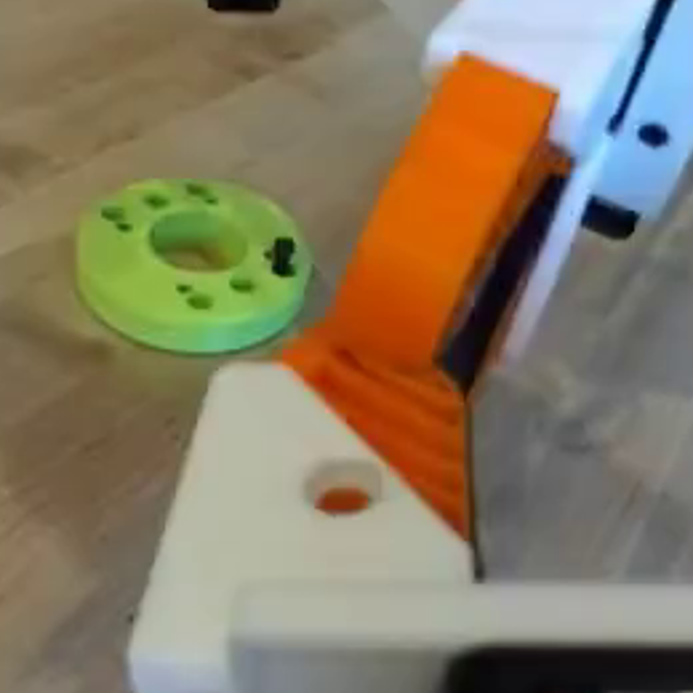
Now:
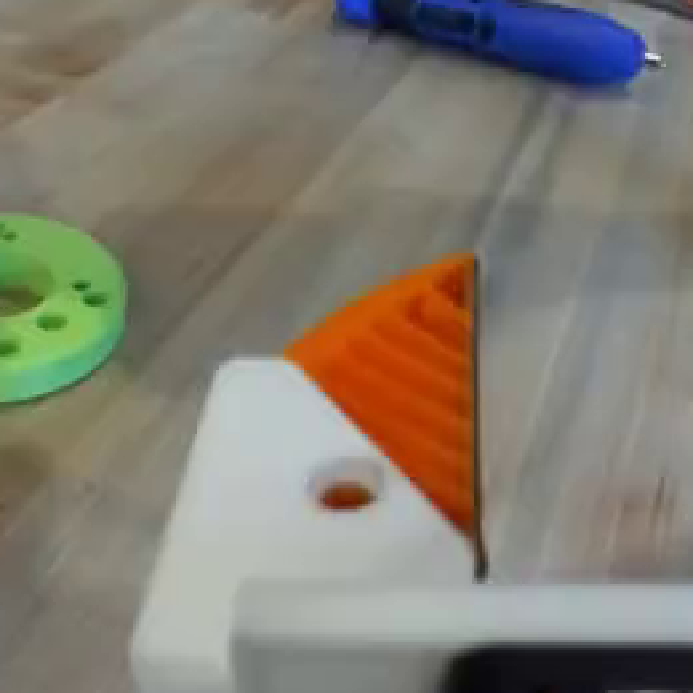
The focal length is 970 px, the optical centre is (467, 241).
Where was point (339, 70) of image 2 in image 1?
hidden
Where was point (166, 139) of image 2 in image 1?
[357, 129]
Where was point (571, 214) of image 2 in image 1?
out of view
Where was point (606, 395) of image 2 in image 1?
out of view
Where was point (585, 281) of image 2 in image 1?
out of view
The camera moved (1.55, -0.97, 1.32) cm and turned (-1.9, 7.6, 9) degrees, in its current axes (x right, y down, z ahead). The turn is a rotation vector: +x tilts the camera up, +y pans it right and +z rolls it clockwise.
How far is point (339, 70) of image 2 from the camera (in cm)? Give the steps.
Same point in image 1: hidden, so can't triangulate
Depth ≈ 59.4 cm
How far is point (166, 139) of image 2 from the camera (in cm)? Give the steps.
Same point in image 1: (357, 129)
Lens distortion: small
With the camera's turn undone = (357, 129) rotated by (1.9, -7.6, -9) degrees = (204, 123)
Parallax in x = 204 - 166 = 38 px
Pixels from centre = 204 - 467 = -263 px
Depth = (focal length · move right - pixels from centre · move ahead) / parallax = (970 · 1.55 - (-263) · 1.32) / 38 = (1503.5 - (-347.16)) / 38 = 1850.66 / 38 = 48.7 cm
